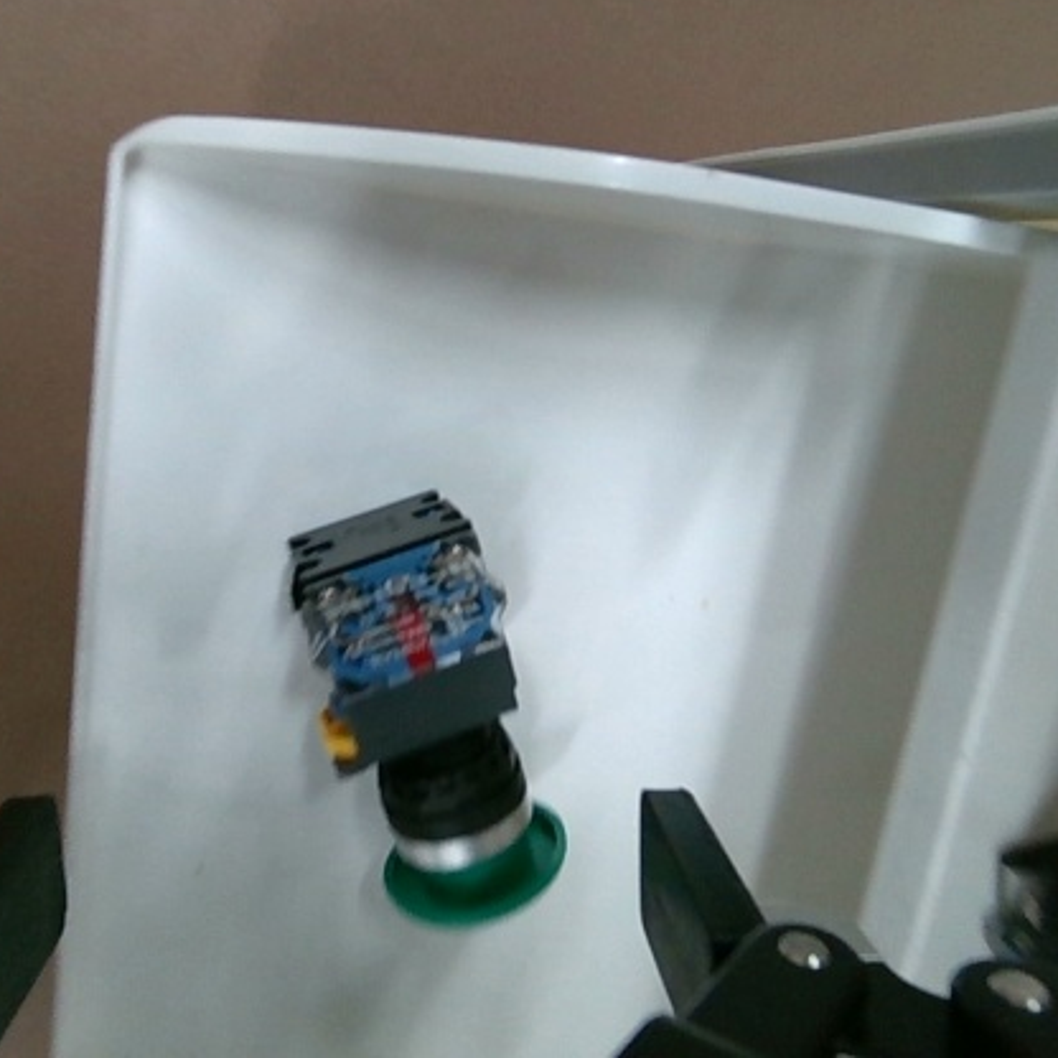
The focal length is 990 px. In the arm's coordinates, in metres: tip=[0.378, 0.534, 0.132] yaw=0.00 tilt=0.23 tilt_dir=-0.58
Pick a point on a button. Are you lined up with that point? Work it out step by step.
Button: at (415, 693)
Spot straight below the gripper: (332, 738)
Offset right in the picture: about 0.015 m
Offset up in the picture: about 0.010 m
Picture right, in the arm's axes = (cos(yaw), sin(yaw)) = (cos(0.00), sin(0.00)) = (1.000, 0.000)
Picture up, in the arm's axes = (-sin(yaw), cos(yaw)) = (0.000, 1.000)
Move = offset right * picture right + offset up * picture up = 0.015 * (1.000, 0.000) + 0.010 * (0.000, 1.000) = (0.015, 0.010) m
New position = tip + move = (0.378, 0.534) + (0.015, 0.010) = (0.393, 0.544) m
Length of the move = sqrt(0.015^2 + 0.010^2) = 0.018 m
Lined up (within 0.02 m)? 0.018 < 0.02, so yes
